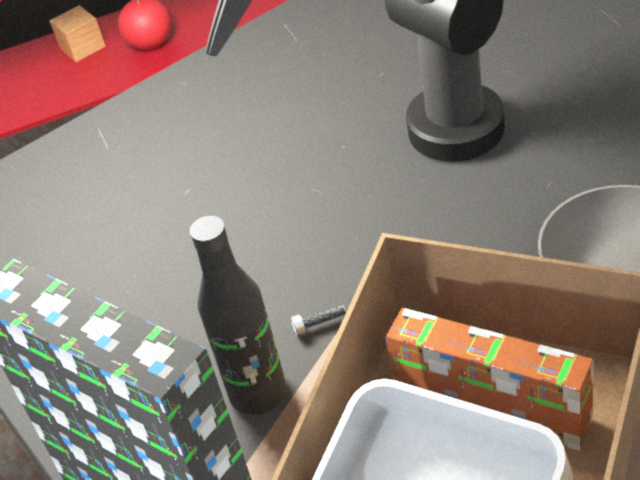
Q1. How far does the camera sit from the box at (494, 372) in cm?
A1. It's roughly 105.2 cm from the lens.

Q2. What depth would a depth sensor at the camera report for the bottle at (236, 323) in cm?
A2. Close to 107.3 cm.

Q3. Distance of the bolt at (315, 320) from the lens in cm?
A3. That's 122.2 cm.

Q4. How long would a straight line from the bottle at (236, 323) to the box at (494, 372) be in cm?
A4. The distance is about 23.5 cm.

Q5. In this picture, how far from the camera is the spot at pixel (106, 3) in cm?
A5. Roughly 277.8 cm.

